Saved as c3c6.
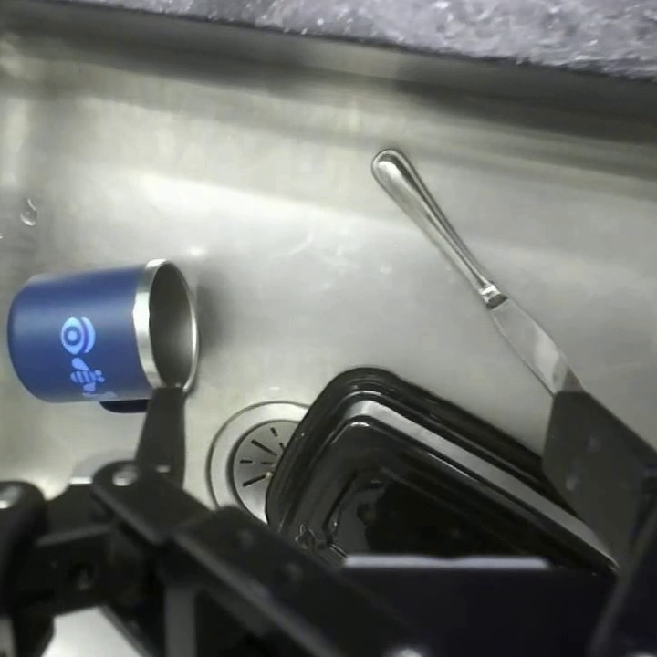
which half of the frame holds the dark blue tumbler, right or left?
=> Left
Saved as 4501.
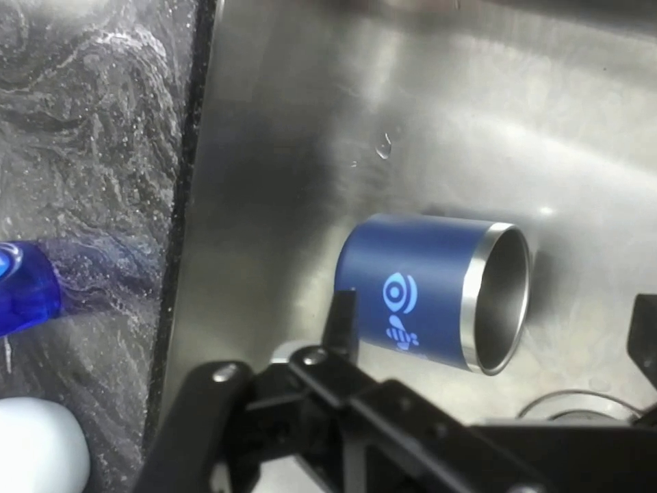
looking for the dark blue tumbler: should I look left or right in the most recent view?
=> Right
